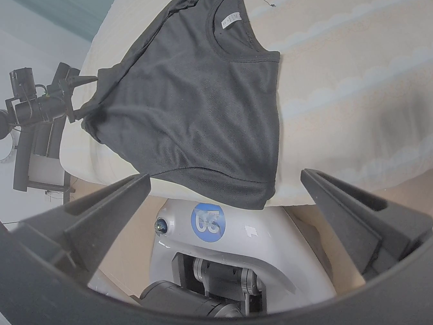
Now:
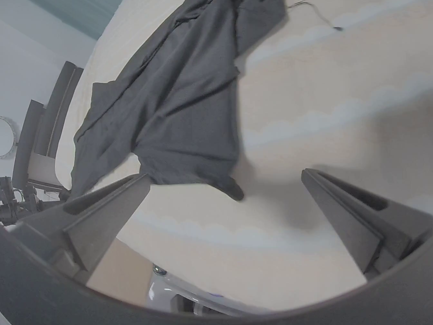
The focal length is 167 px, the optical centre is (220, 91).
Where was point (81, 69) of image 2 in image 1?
[75, 68]
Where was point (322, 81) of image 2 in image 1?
[260, 36]
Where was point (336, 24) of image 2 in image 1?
[272, 3]
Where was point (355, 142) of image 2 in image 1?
[277, 64]
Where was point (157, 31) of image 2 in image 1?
[154, 21]
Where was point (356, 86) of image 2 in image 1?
[279, 35]
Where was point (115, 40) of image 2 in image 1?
[114, 34]
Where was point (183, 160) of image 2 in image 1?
[178, 96]
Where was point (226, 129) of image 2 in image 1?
[205, 71]
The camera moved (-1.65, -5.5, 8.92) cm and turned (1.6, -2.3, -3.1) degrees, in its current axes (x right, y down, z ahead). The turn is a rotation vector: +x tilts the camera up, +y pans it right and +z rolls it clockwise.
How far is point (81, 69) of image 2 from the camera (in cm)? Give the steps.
Match in image 1: (75, 68)
Lens distortion: too large to triangulate
Depth by eye ≈ 185.9 cm
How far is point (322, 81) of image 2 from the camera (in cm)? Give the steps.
Match in image 1: (260, 36)
Lens distortion: too large to triangulate
Depth by eye ≈ 11.8 cm
